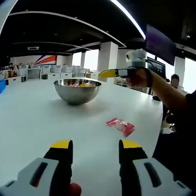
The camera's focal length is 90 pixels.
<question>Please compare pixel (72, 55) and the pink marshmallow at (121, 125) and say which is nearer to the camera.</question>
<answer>The pink marshmallow at (121, 125)</answer>
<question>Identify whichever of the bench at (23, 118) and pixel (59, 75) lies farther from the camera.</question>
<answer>Pixel (59, 75)</answer>
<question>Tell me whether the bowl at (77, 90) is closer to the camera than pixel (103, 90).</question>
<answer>Yes</answer>
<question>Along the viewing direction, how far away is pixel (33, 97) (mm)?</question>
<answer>Approx. 365 mm</answer>
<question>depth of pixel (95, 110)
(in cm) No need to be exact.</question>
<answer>Approx. 32 cm</answer>
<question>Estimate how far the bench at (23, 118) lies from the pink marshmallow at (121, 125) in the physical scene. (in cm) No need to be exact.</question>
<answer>Approx. 30 cm</answer>
